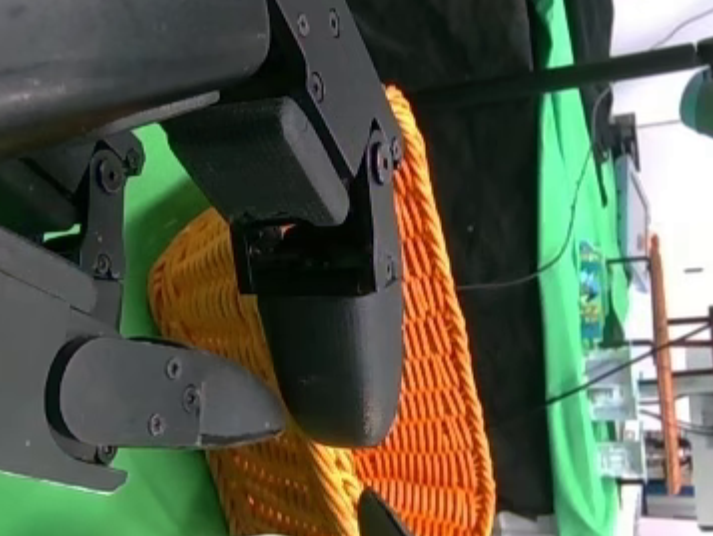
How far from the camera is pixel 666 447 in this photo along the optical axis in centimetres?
116.0

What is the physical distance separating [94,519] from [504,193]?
2.323 ft

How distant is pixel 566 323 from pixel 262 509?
69.3 cm

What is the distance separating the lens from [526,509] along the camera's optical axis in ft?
3.598

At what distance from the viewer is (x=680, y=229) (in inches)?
78.95

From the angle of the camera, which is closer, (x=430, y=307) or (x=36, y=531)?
(x=36, y=531)

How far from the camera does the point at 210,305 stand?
311mm

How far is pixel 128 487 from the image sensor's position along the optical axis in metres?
0.309

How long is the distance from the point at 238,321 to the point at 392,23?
0.643 m

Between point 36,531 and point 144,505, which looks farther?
point 144,505

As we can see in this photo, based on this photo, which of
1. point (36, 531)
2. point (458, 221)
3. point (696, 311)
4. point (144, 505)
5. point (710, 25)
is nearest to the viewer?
point (36, 531)

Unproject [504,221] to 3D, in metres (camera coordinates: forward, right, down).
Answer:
(0.932, 0.170, -0.054)

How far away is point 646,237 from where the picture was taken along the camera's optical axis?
1.723m

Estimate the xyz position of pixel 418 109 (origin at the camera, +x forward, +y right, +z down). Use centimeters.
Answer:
(88.5, 6.7, -17.6)

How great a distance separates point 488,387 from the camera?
3.382ft

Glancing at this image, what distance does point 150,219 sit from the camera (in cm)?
34.2

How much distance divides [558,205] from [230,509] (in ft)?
2.192

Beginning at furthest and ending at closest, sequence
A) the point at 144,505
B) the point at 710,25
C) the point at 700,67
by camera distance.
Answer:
the point at 710,25
the point at 700,67
the point at 144,505

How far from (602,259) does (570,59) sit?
299 millimetres

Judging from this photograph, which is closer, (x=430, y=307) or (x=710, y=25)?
(x=430, y=307)

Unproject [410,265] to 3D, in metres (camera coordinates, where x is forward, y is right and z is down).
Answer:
(0.462, 0.030, -0.002)

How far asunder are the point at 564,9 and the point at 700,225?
1.119 m

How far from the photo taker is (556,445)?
3.376 ft
